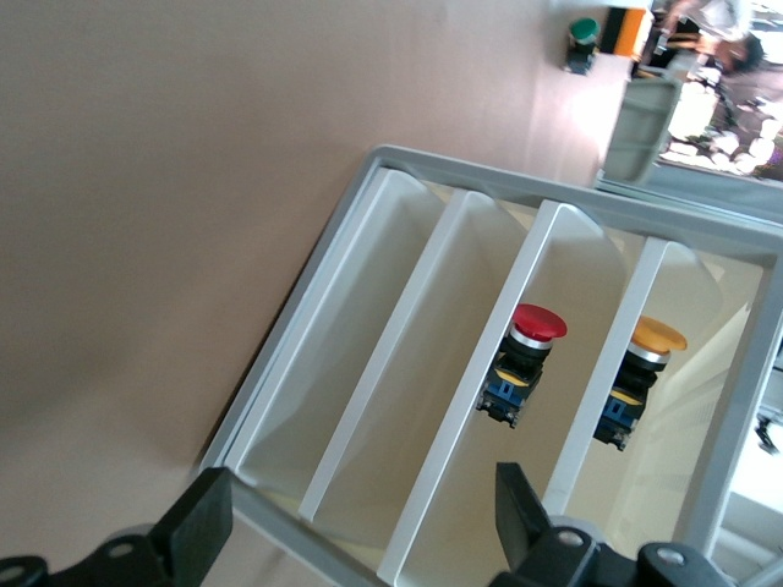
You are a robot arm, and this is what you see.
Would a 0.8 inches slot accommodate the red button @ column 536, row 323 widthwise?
No.
